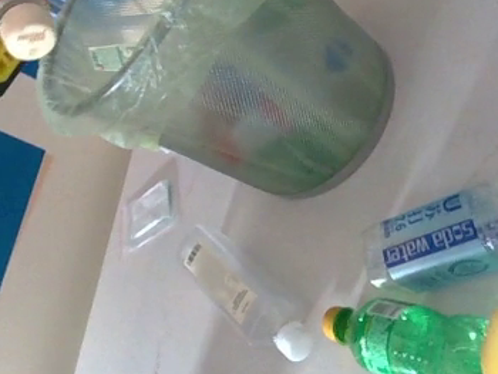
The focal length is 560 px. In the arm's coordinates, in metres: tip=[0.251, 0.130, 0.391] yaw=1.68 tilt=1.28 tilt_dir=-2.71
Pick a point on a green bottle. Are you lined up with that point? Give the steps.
Green bottle: pixel (421, 349)
Spot straight below the gripper: right of the image
Error right in the image ≈ -0.124 m
Error up in the image ≈ 0.093 m
Image right, in the arm's axes = (cos(yaw), sin(yaw)) = (cos(1.68), sin(1.68)) = (-0.109, 0.994)
Image up, in the arm's axes = (-sin(yaw), cos(yaw)) = (-0.994, -0.109)
Move = error right × image right + error up × image up = -0.124 × (-0.109, 0.994) + 0.093 × (-0.994, -0.109) = (-0.079, -0.133) m
New position = tip + move = (0.251, 0.130) + (-0.079, -0.133) = (0.172, -0.003) m
Distance to move = √((-0.079)² + (-0.133)²) = 0.155 m
Lined up (within 0.02 m)? 0.155 ≥ 0.02, so no
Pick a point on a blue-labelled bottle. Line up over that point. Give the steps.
Blue-labelled bottle: pixel (468, 232)
Spot straight below the gripper: right of the image
Error right in the image ≈ -0.067 m
Error up in the image ≈ 0.163 m
Image right, in the arm's axes = (cos(yaw), sin(yaw)) = (cos(1.68), sin(1.68)) = (-0.109, 0.994)
Image up, in the arm's axes = (-sin(yaw), cos(yaw)) = (-0.994, -0.109)
Move = error right × image right + error up × image up = -0.067 × (-0.109, 0.994) + 0.163 × (-0.994, -0.109) = (-0.155, -0.084) m
New position = tip + move = (0.251, 0.130) + (-0.155, -0.084) = (0.096, 0.046) m
Distance to move = √((-0.155)² + (-0.084)²) = 0.176 m
Already lined up (within 0.02 m)? 0.176 ≥ 0.02, so no
